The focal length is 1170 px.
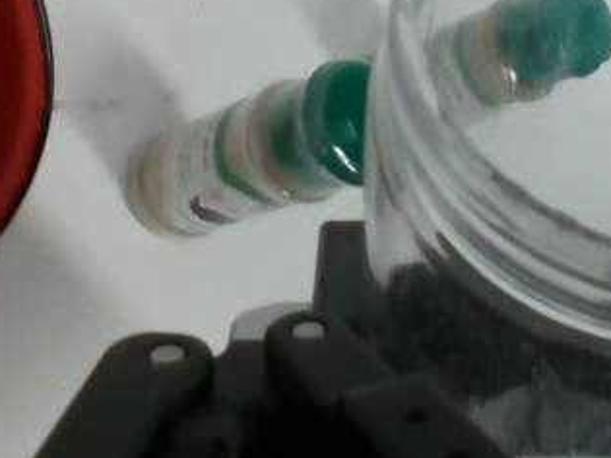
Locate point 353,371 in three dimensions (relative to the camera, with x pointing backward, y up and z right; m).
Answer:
(-0.133, -0.016, 0.005)

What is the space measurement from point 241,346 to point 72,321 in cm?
23.5

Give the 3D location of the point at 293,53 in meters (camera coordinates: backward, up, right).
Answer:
(-0.444, 0.067, -0.005)

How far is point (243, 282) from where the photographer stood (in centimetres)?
41.5

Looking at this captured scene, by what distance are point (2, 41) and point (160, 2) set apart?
10.2 cm

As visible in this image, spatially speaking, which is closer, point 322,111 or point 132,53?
point 322,111

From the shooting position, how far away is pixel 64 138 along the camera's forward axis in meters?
0.39

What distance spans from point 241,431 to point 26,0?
209mm

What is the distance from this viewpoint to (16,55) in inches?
12.52

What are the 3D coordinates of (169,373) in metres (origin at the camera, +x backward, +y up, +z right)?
(-0.137, -0.016, -0.015)

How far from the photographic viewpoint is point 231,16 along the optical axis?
1.412 ft

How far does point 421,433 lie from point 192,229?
0.924 feet

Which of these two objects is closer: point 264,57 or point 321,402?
point 321,402

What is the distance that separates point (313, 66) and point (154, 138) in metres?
0.08

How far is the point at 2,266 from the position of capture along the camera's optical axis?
1.205ft

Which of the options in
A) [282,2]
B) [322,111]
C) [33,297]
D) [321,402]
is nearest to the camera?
[321,402]

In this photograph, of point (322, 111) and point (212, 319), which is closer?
point (322, 111)

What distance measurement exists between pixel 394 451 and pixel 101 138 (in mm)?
296

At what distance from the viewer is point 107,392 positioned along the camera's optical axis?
0.433 feet

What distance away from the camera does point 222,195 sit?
358 millimetres

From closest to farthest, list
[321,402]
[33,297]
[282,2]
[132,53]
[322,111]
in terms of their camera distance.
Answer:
1. [321,402]
2. [322,111]
3. [33,297]
4. [132,53]
5. [282,2]

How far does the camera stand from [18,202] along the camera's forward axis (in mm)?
309

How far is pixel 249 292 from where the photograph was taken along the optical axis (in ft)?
1.37
